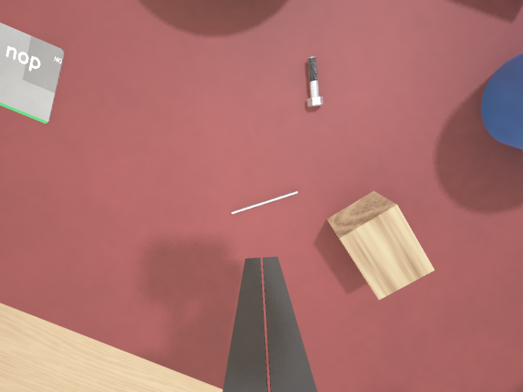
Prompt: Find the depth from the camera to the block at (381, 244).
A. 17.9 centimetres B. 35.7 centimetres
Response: A.

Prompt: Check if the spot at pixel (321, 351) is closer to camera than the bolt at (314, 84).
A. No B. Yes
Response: A.

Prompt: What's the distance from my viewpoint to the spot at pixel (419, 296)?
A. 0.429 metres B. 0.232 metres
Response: B.

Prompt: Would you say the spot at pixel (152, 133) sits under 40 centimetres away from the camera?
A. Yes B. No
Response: A.

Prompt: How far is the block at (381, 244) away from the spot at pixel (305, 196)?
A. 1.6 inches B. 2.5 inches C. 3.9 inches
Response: B.

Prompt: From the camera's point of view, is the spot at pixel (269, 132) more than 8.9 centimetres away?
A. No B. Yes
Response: B.

